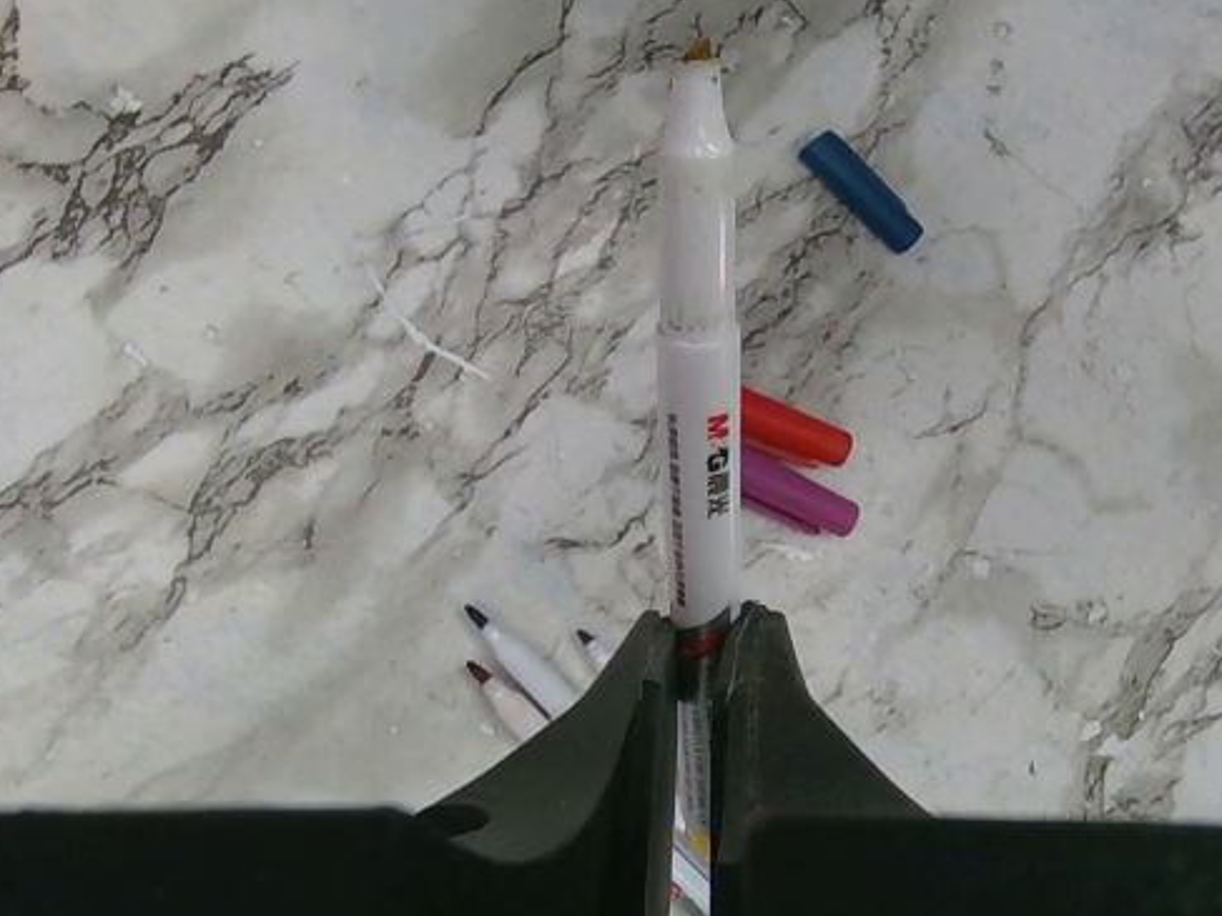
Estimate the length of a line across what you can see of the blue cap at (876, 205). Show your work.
Actual size ≈ 4.1 cm
Edge pixels: (812, 141), (913, 242)
Size in pixels = √((913 - 812)² + (242 - 141)²) = 143 px
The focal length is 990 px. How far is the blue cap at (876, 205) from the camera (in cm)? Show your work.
Distance from the camera = focal length × actual size / size in pixels = 990 × 4.1 / 143 = 28.4 cm
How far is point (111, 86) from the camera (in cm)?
22.8
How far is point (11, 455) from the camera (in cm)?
22.2
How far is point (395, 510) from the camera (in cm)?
24.9
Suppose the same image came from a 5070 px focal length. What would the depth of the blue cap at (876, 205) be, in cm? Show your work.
Distance from the camera = focal length × actual size / size in pixels = 5070 × 4.1 / 143 = 145.4 cm
